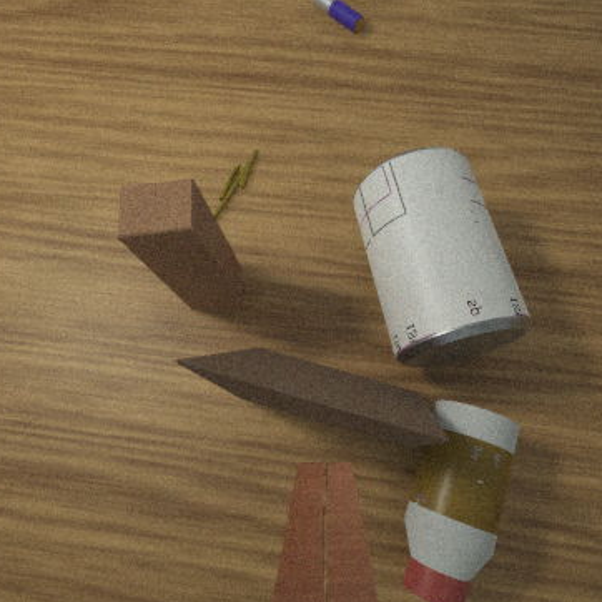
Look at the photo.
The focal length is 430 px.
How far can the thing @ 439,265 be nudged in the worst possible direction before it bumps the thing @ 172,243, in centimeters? about 8.0 cm
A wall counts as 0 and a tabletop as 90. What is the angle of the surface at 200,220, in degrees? about 1°
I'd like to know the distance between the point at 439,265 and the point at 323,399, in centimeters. about 9.3 cm
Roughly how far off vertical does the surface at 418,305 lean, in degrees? about 49°
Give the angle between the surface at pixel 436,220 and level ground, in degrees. about 7°
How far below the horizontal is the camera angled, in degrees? about 69°
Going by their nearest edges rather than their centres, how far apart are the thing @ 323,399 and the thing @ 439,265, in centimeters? about 1.4 cm
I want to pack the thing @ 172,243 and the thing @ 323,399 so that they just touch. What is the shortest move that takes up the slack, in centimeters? about 3.2 cm
